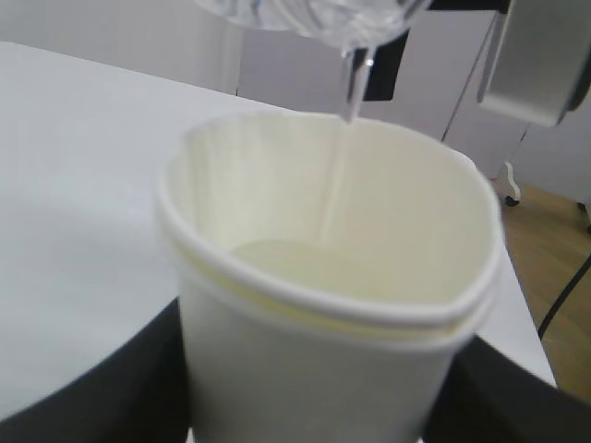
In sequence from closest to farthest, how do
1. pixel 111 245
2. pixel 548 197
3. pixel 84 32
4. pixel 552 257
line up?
pixel 111 245 → pixel 84 32 → pixel 552 257 → pixel 548 197

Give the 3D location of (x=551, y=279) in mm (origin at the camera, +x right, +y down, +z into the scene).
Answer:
(853, 243, 1528)

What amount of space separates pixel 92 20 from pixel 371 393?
0.820 meters

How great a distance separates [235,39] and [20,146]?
4.310 feet

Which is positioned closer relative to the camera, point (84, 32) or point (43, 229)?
point (43, 229)

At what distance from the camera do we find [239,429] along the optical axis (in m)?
0.085

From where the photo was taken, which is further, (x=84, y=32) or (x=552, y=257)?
(x=552, y=257)

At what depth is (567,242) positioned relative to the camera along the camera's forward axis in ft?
5.718

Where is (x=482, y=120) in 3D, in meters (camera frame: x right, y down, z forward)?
(0.738, -0.340, 1.806)

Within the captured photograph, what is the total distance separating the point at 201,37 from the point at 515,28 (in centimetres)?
123.2

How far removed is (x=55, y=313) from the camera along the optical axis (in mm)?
239

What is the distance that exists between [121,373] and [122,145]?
0.348m

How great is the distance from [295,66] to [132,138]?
135.7 cm

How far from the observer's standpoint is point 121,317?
0.244 m

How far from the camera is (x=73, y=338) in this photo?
229 mm

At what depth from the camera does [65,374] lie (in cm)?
21.3

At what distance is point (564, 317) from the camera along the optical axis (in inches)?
54.33

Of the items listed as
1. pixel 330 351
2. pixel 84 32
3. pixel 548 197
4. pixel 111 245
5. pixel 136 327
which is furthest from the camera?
pixel 548 197

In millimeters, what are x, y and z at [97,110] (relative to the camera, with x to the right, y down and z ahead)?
(-189, -92, 436)

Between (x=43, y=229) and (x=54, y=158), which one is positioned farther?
(x=54, y=158)

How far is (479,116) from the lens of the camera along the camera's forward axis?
1.796 meters

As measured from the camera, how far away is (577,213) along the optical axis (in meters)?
1.959

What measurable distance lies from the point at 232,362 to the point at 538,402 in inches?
1.90
